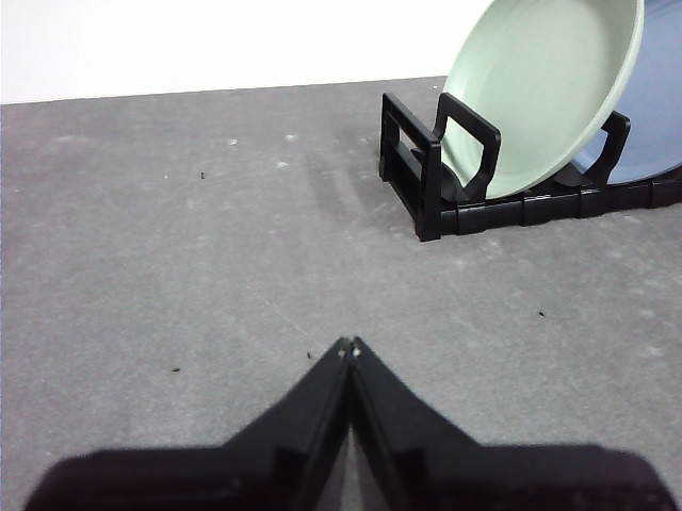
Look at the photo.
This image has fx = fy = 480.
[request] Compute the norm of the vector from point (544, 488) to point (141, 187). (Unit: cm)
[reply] That's roughly 44.3cm.
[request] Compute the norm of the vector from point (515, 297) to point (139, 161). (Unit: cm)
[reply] That's roughly 37.9cm.
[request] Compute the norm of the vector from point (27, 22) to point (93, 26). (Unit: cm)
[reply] That's roughly 7.6cm.
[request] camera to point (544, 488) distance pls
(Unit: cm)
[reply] It's roughly 5.2cm from the lens.
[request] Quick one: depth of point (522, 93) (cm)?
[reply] It's 39.4cm away.
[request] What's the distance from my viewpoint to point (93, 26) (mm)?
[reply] Approximately 611mm.
